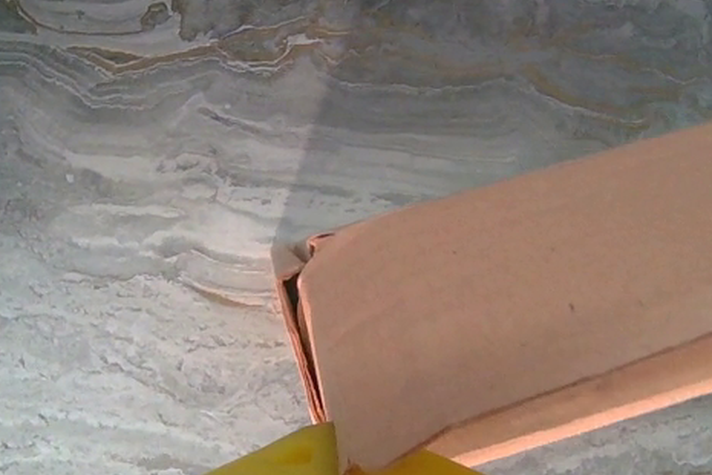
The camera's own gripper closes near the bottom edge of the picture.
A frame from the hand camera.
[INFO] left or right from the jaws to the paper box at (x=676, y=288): right
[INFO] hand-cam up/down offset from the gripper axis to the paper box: 3 cm up
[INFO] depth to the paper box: 9 cm
